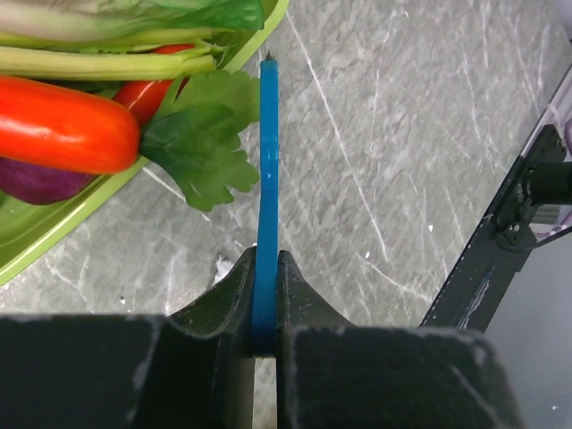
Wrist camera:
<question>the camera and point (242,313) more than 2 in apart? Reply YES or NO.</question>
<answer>YES.</answer>
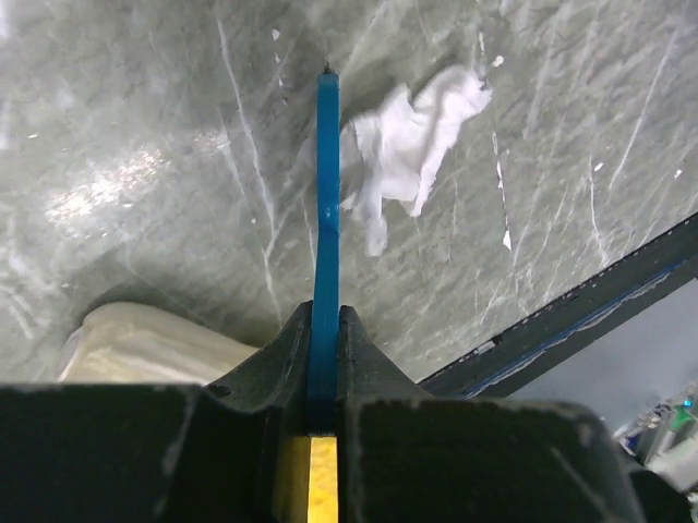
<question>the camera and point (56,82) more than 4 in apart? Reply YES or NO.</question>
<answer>YES.</answer>
